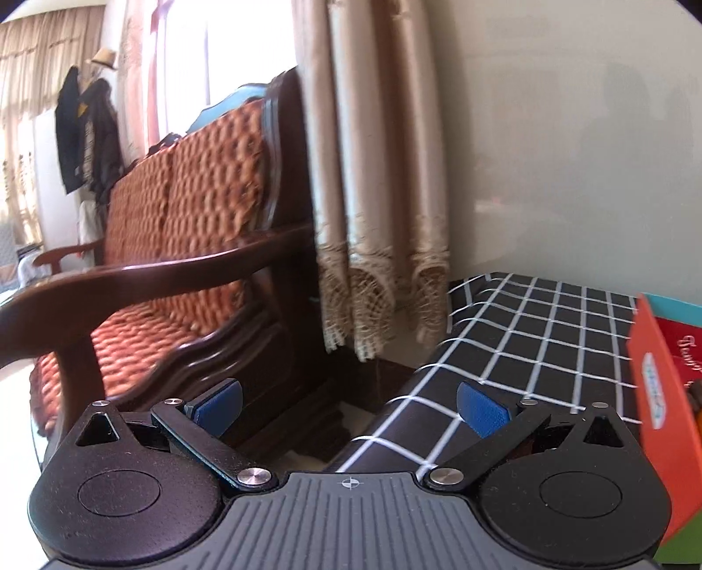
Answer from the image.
Prompt: I'd like to know which is nearer the camera: the surface at (376,115) or the wooden sofa @ (184,245).
Response: the surface at (376,115)

Prompt: From the camera, how far is the surface at (539,386)? Give it in inches.
Response: 8.6 inches

Prompt: What is the Euclidean distance between the wooden sofa @ (184,245) and the curtain @ (373,175)? Give it in inches.
Response: 21.1 inches

Prompt: Which one is less deep in the scene, the surface at (389,157) or the surface at (519,375)?
Response: the surface at (519,375)

